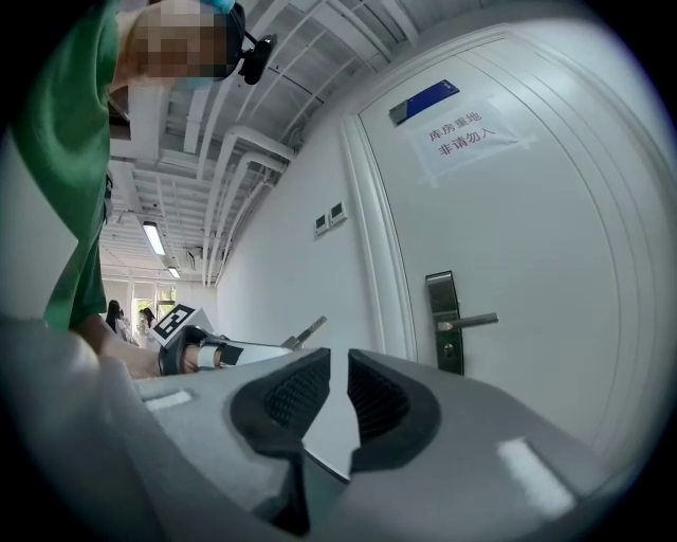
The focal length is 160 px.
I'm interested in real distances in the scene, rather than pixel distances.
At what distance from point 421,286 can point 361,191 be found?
395 mm

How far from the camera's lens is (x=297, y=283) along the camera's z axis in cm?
85.3

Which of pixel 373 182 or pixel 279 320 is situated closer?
pixel 373 182

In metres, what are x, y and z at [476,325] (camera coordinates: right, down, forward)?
(0.325, 0.127, 0.304)

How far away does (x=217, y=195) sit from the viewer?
1.24 meters

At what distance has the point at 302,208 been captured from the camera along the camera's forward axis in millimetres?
885

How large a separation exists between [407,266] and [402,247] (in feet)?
0.20

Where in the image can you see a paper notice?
(469,139)

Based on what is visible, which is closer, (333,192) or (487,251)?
(487,251)

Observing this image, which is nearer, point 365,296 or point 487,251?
point 487,251

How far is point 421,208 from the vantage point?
0.42 meters

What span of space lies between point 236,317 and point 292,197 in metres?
1.92

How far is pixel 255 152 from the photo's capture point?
98.8 cm

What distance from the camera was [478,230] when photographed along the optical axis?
12.31 inches

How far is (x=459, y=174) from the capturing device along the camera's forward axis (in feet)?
1.11

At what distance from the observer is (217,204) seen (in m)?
1.43

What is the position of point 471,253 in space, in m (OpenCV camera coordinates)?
(0.319, -0.046, 0.326)

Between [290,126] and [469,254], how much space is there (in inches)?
53.40
